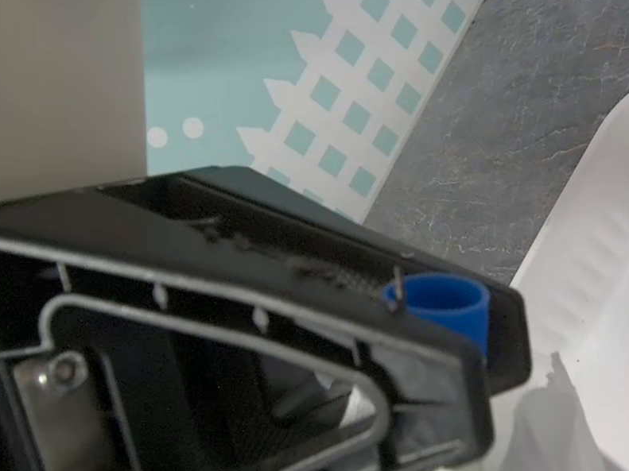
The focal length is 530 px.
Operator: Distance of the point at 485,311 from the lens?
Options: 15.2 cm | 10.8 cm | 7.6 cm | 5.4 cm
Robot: 7.6 cm
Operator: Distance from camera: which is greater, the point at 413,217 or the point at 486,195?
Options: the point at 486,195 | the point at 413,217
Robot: the point at 413,217
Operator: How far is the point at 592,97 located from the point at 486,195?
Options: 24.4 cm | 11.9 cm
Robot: 11.9 cm
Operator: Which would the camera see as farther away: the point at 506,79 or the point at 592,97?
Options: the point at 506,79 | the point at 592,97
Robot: the point at 506,79
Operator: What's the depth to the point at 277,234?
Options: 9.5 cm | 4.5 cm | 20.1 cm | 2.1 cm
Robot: 9.5 cm
